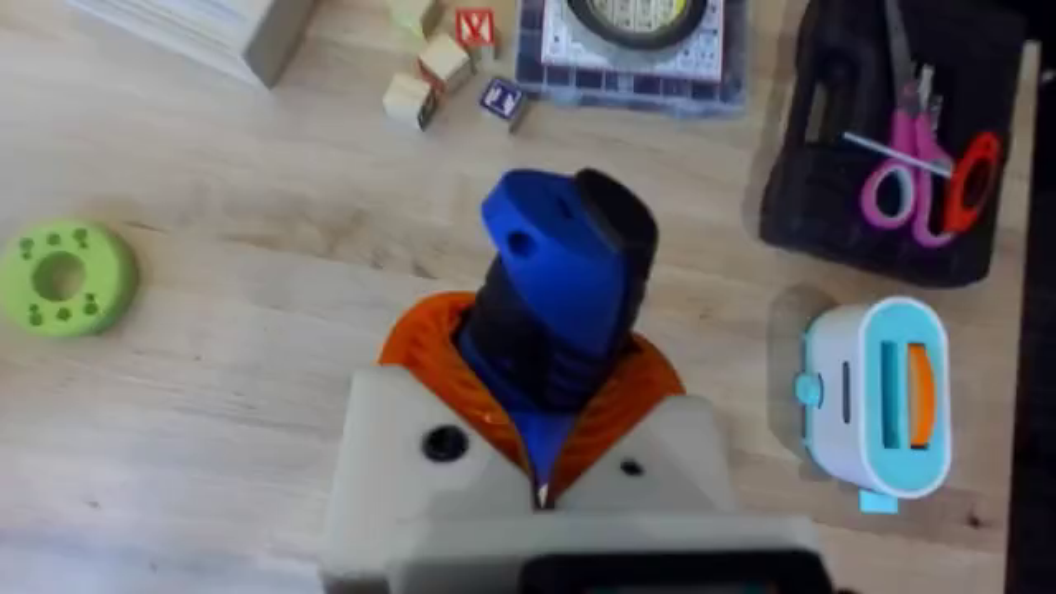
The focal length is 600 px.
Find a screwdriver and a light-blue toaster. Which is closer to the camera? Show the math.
Screwdriver: at (556, 297), depth ~ 15.6 cm
Light-blue toaster: at (883, 396), depth ~ 40.7 cm
Depths: 15.6 < 40.7
Closer: screwdriver
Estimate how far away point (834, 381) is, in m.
0.437
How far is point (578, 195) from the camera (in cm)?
16.3
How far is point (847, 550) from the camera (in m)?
0.482
